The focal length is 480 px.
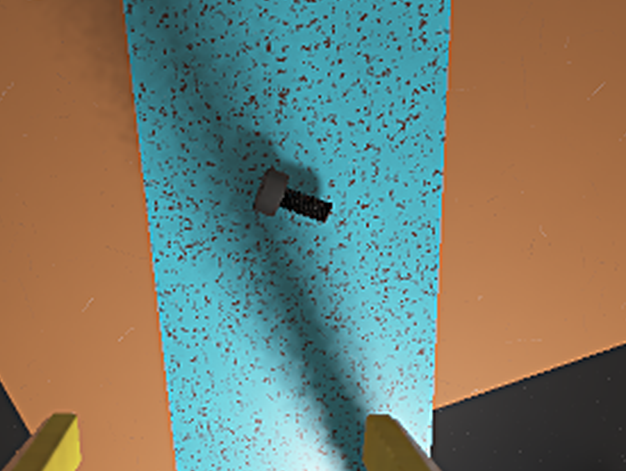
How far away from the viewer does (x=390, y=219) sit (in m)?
0.468

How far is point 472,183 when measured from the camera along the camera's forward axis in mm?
479

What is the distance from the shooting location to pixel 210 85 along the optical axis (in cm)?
42.8

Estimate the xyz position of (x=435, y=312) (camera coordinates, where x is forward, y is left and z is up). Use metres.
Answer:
(0.486, -0.114, -0.078)

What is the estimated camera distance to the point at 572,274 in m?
0.505

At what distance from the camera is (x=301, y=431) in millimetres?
478

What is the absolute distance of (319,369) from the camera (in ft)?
1.553

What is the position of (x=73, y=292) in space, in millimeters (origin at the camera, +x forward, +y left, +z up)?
(425, 231, -53)

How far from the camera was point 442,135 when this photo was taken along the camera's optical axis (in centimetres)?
46.8

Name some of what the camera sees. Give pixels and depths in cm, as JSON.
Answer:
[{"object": "bolt", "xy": [287, 199], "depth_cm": 42.2}]

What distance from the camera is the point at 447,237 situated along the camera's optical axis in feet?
1.578

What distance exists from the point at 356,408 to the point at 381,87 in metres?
0.301
